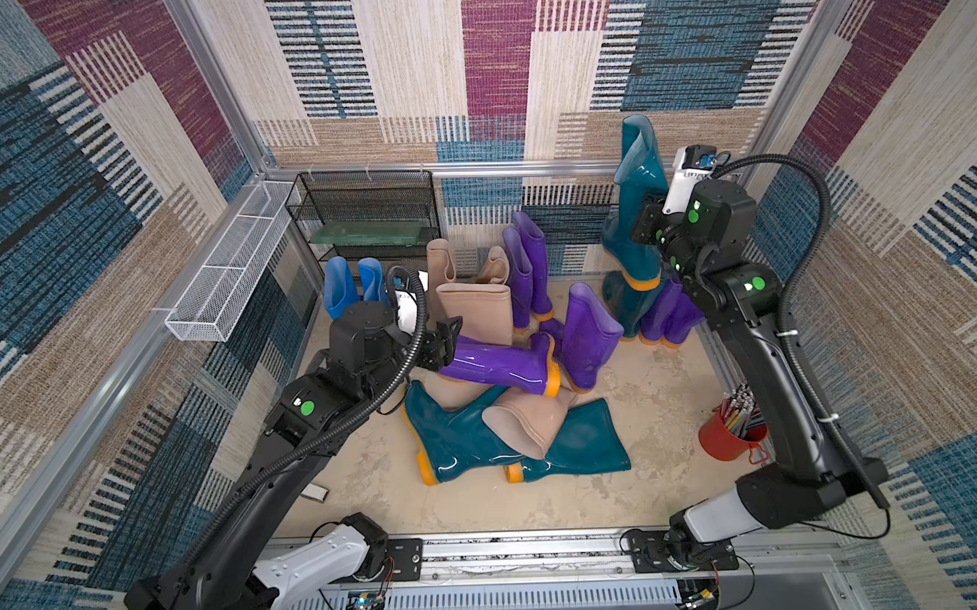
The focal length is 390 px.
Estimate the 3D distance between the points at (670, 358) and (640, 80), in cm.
67.8
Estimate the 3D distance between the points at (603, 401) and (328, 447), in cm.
68.7
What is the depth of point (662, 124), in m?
0.89
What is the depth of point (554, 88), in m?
0.83
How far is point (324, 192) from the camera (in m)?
1.02
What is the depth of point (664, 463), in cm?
86.6
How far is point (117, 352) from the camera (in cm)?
58.4
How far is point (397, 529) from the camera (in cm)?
79.0
